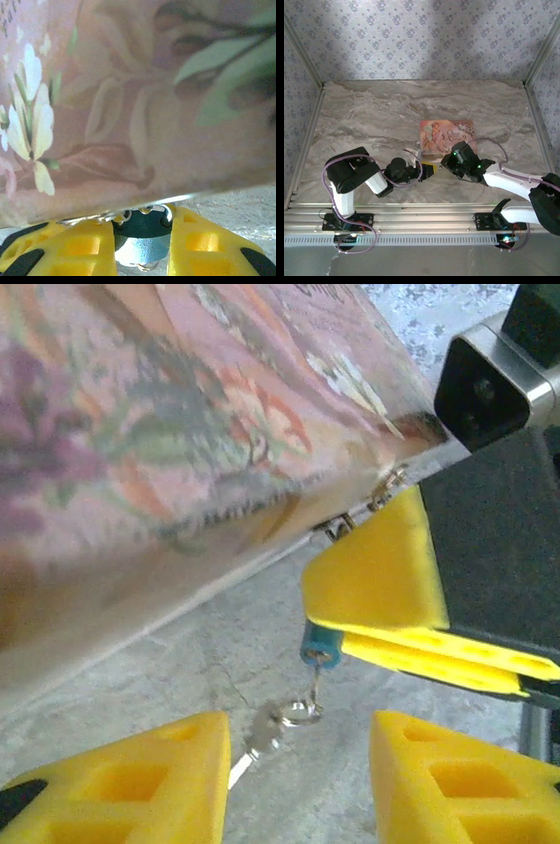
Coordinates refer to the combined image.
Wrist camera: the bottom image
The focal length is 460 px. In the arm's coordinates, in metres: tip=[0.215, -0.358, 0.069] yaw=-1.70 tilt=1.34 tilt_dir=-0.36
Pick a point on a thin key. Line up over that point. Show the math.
Thin key: pixel (258, 745)
Going straight down, the gripper lands at: (159, 800)
Gap right in the picture ≈ 0.031 m
Gap up in the picture ≈ 0.025 m
Picture right, in the arm's axes = (cos(yaw), sin(yaw)) = (cos(-1.70), sin(-1.70)) = (-0.129, -0.992)
Picture up, in the arm's axes = (-sin(yaw), cos(yaw)) = (0.992, -0.129)
Move = gap right × picture right + gap up × picture up = 0.031 × (-0.129, -0.992) + 0.025 × (0.992, -0.129) = (0.021, -0.034) m
Goal = tip + move = (0.215, -0.358) + (0.021, -0.034) = (0.236, -0.392) m
Distance to move = √(0.021² + (-0.034)²) = 0.040 m
Lined up before the move (within 0.02 m)? 0.040 ≥ 0.02, so no
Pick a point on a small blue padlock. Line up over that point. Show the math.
Small blue padlock: pixel (317, 644)
Going straight down, the gripper lands at: (159, 800)
Gap right in the picture ≈ 0.011 m
Gap up in the picture ≈ 0.031 m
Picture right, in the arm's axes = (cos(yaw), sin(yaw)) = (cos(-1.70), sin(-1.70)) = (-0.129, -0.992)
Picture up, in the arm's axes = (-sin(yaw), cos(yaw)) = (0.992, -0.129)
Move = gap right × picture right + gap up × picture up = 0.011 × (-0.129, -0.992) + 0.031 × (0.992, -0.129) = (0.029, -0.015) m
Goal = tip + move = (0.215, -0.358) + (0.029, -0.015) = (0.244, -0.373) m
Distance to move = √(0.029² + (-0.015)²) = 0.033 m
Lined up before the move (within 0.02 m)? 0.033 ≥ 0.02, so no
